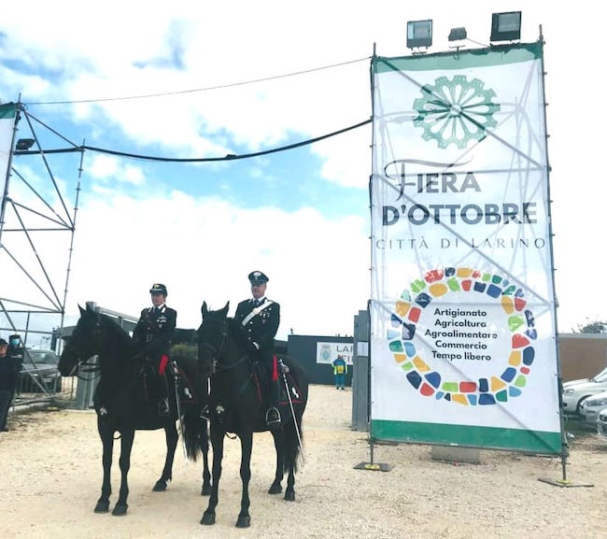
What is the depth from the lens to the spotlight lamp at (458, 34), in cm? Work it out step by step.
Opposite edges: (447, 36), (467, 36)
Physical span across the line of sight ≈ 30.9 cm
Span in the image = 467 - 447 = 20 px
Focal length ≈ 500 px
Distance from the camera = focal length · physical span / span in the image = 500 · 30.9 / 20 = 772.5 cm
